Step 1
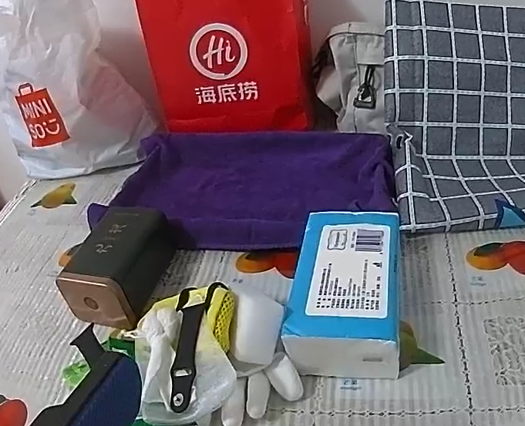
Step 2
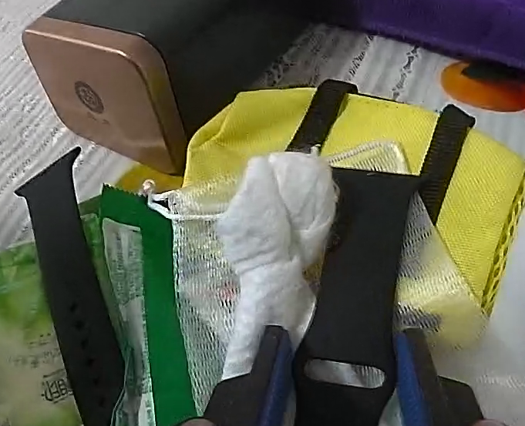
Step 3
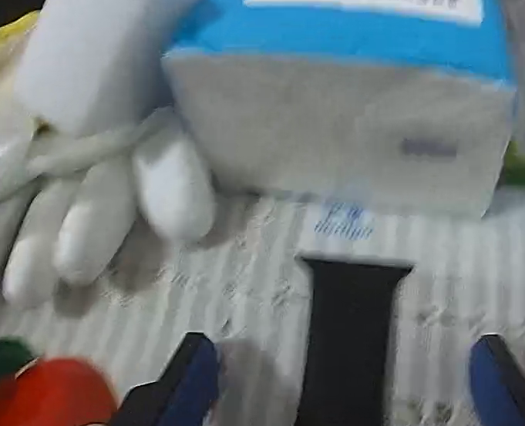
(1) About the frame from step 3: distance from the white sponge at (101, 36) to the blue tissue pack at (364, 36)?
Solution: Best guess: 69 mm.
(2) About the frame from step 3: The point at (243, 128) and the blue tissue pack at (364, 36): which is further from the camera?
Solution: The point at (243, 128) is farther.
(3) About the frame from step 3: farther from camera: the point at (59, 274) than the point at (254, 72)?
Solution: yes
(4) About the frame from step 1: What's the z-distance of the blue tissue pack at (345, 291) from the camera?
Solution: 378 mm or so.
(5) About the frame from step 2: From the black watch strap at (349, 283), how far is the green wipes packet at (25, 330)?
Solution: Around 107 mm, point to point.
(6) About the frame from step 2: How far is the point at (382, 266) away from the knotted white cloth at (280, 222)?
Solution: 26 mm or so.
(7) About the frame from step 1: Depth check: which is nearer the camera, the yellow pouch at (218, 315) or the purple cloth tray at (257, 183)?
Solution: It's the yellow pouch.
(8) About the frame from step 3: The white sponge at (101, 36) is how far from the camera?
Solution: Roughly 117 mm from the viewpoint.
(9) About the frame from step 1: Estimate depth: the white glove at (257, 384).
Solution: The white glove at (257, 384) sits about 364 mm away.
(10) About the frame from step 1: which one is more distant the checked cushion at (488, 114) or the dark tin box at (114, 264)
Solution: Probably the checked cushion.
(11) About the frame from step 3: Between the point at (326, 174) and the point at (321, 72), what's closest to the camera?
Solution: That would be the point at (321, 72).
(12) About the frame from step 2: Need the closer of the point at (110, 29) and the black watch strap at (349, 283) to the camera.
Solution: The black watch strap at (349, 283) is nearer the lens.
